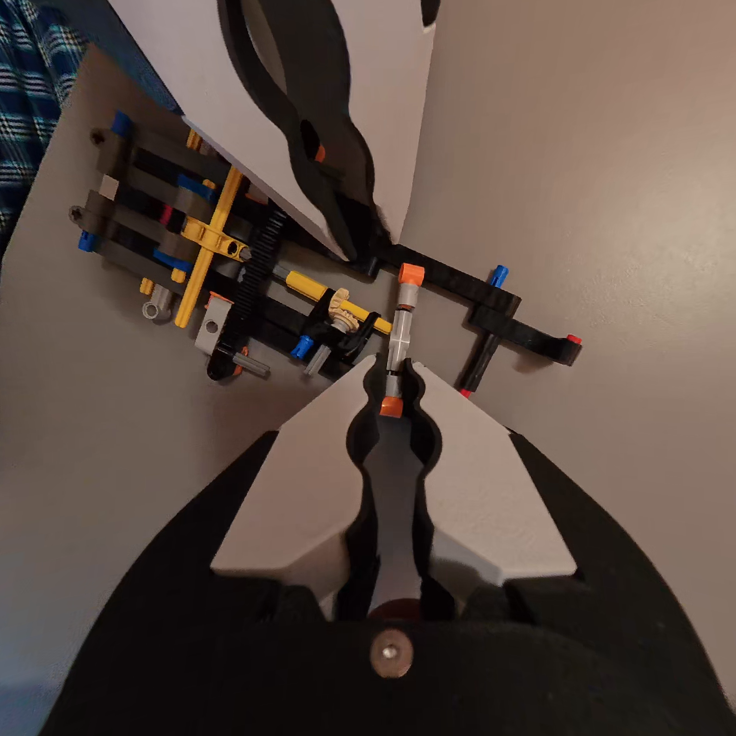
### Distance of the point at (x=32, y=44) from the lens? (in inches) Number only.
8.7

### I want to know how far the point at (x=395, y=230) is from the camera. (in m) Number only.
0.140

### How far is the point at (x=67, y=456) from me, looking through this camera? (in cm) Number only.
21.2

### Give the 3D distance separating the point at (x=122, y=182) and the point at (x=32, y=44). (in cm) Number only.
12.4

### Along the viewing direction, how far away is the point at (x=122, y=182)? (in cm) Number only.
17.0

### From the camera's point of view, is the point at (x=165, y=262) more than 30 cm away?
no

